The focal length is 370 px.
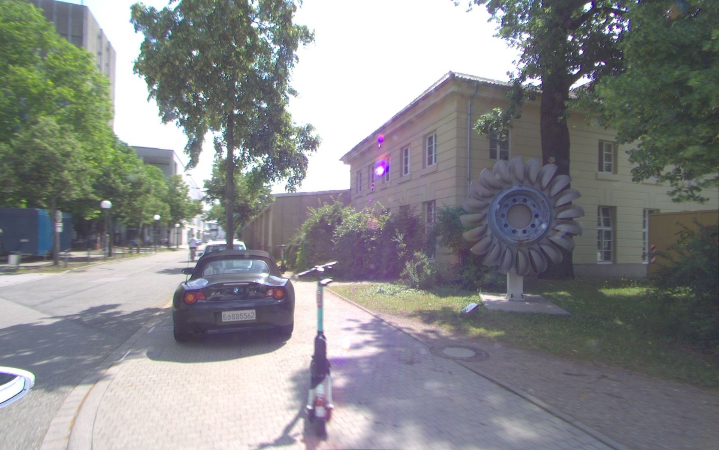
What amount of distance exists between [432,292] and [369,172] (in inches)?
653

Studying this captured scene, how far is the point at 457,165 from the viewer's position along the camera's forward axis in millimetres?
15375

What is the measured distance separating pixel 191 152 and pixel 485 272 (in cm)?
956

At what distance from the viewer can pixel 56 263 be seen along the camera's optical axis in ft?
64.7

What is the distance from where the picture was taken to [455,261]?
1527cm

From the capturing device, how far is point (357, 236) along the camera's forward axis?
14656 mm

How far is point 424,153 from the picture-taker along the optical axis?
1817 centimetres

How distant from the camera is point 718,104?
392 centimetres

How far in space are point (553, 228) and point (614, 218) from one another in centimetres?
1397

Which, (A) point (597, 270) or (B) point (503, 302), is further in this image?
(A) point (597, 270)

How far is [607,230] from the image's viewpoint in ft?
60.7

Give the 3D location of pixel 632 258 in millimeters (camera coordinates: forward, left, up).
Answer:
(18721, -13859, -1288)

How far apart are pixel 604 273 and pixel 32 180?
28.9 meters

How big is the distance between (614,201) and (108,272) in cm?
2530

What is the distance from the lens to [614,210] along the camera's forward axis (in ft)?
61.0

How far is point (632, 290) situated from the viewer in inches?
439

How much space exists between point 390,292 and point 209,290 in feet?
19.0

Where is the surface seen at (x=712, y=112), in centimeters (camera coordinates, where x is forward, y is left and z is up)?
(442, -424, 137)

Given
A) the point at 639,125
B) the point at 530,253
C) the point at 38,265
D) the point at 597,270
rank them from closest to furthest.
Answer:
the point at 639,125
the point at 530,253
the point at 597,270
the point at 38,265

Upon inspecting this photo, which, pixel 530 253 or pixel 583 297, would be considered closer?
pixel 530 253

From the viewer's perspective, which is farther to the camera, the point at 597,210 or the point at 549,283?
the point at 597,210

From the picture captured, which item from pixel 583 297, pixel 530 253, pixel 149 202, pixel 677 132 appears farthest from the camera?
pixel 149 202

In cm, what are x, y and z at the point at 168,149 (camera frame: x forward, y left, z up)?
(7508, 3915, 1618)
